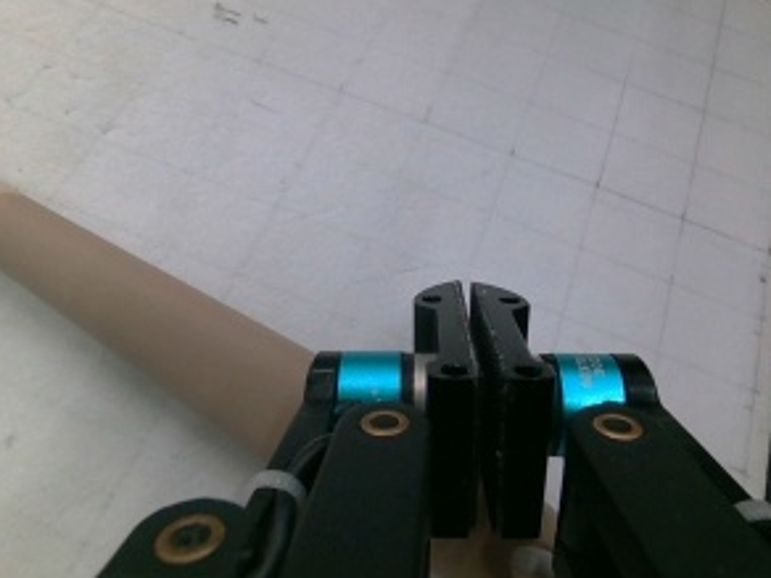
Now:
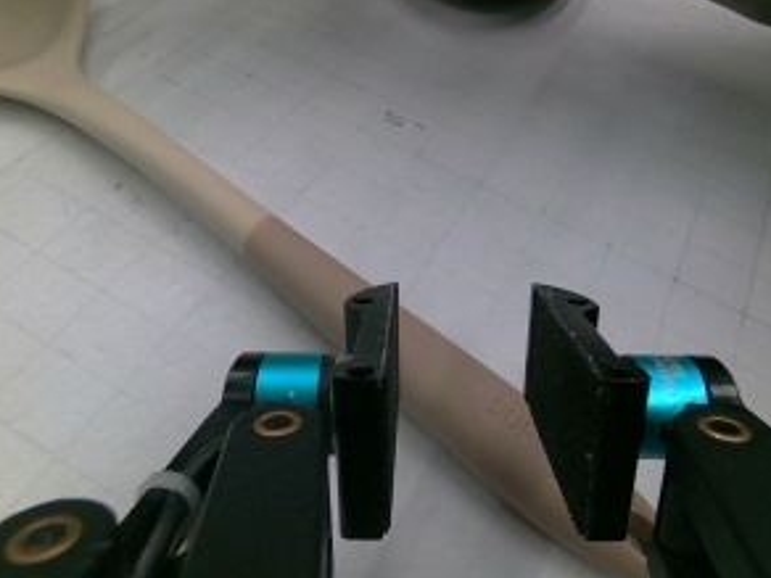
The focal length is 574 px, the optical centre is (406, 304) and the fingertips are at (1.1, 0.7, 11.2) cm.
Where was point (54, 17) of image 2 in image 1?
out of view
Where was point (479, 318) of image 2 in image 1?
[345, 274]
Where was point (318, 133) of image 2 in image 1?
[122, 47]
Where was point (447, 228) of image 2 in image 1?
[300, 156]
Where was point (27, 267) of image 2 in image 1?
out of view
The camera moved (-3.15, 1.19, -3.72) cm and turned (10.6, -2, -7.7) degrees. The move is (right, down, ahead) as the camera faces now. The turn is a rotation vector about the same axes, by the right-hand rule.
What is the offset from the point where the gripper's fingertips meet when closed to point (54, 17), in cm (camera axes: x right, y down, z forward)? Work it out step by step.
Match in image 1: out of view, so can't triangulate
Depth by eye: about 20.2 cm
Right of the camera: about -12.6 cm
Down from the camera: about -10.3 cm
From the fingertips = (right, down, depth) - fingertips = (-12.6, -10.3, 20.2) - (1.1, 0.7, 11.2) = (-13.7, -11.0, 9.0) cm
Would closing now pinch that exact spot? no
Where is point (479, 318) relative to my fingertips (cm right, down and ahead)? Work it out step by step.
Match in image 1: (345, 274)
Lens distortion: small
Without the rotation = (345, 274) rotated by (-10.6, 2, 7.7) degrees = (362, 374)
Parallax in x = 362 - 479 = -117 px
Pixels from centre = 362 - 406 = -44 px
Depth = (focal length * move right - pixels from centre * move ahead) / parallax = (574 * (-3.15) - (-44) * (-3.72)) / (-117) = (-1808.1 - 163.68) / (-117) = -1971.78 / (-117) = 16.9 cm
Right of the camera = (x - centre x) * depth / focal length = (479 - 406) * 16.9 / 574 = 2.1 cm
Down from the camera = (y - centre y) * depth / focal length = (318 - 304) * 16.9 / 574 = 0.4 cm
From the fingertips = (right, down, depth) - fingertips = (2.1, 0.4, 16.9) - (1.1, 0.7, 11.2) = (1.0, -0.3, 5.7) cm
Would closing now pinch that exact spot? no
